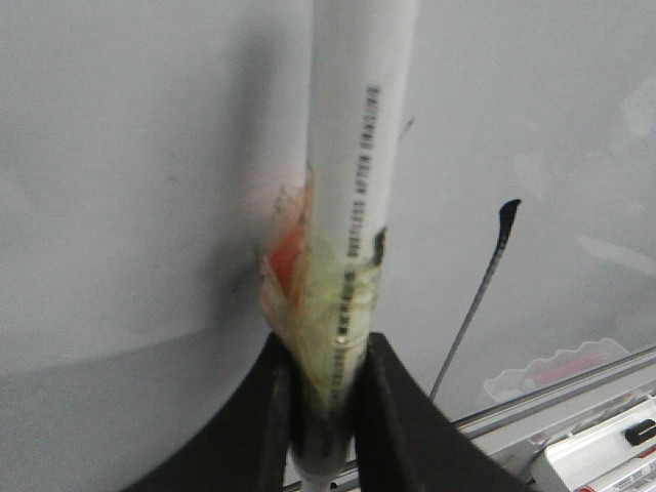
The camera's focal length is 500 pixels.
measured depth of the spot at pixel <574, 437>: 0.446 m
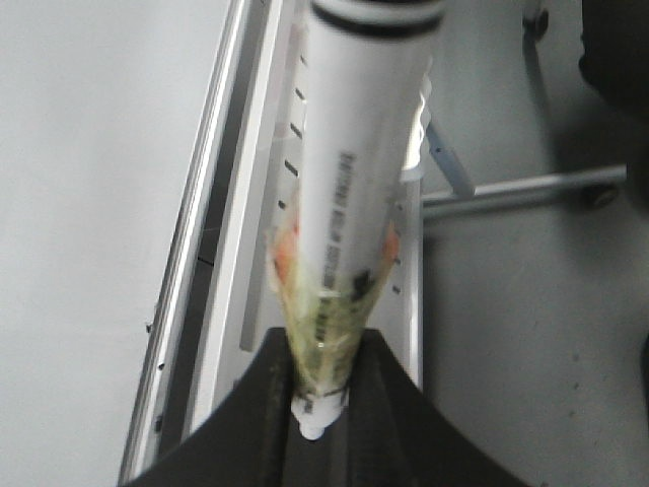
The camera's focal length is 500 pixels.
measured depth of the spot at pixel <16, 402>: 0.216 m
